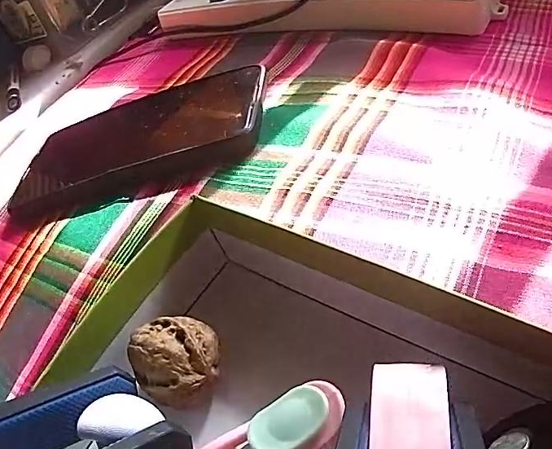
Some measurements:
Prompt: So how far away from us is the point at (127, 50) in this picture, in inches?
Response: Close to 16.1 inches.

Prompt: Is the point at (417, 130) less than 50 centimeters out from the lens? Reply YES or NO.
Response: YES

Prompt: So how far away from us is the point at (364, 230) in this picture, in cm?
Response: I'd say 18.3 centimeters.

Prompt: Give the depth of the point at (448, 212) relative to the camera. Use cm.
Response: Estimated at 17.8 centimeters.

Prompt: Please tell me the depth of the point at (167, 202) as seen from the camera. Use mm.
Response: I'd estimate 235 millimeters.

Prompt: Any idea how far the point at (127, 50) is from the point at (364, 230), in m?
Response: Somewhere around 0.319 meters.

